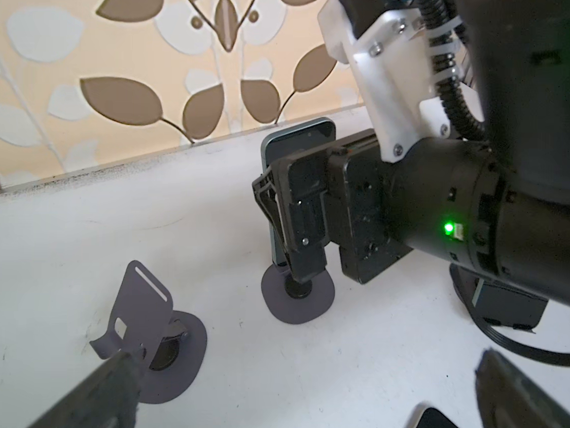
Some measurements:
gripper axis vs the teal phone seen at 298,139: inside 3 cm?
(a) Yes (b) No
a
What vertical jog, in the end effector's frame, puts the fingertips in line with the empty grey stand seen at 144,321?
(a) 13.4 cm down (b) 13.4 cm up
a
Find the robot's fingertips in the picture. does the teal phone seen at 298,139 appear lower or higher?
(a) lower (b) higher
b
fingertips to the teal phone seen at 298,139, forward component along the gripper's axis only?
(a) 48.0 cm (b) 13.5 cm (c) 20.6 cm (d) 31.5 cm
c
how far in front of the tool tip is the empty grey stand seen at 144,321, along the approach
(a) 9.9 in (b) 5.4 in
b
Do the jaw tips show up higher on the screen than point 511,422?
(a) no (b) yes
b
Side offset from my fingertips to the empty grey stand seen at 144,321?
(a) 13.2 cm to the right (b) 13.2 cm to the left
b
